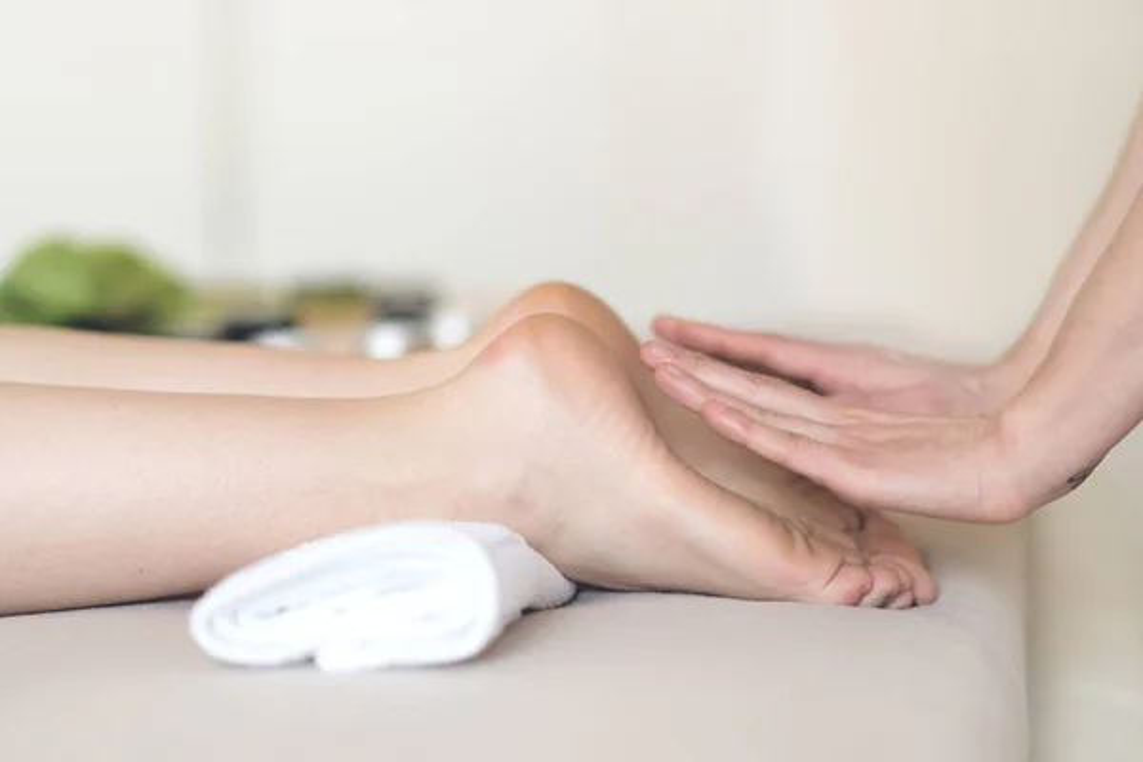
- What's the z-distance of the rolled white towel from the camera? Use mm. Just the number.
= 1003
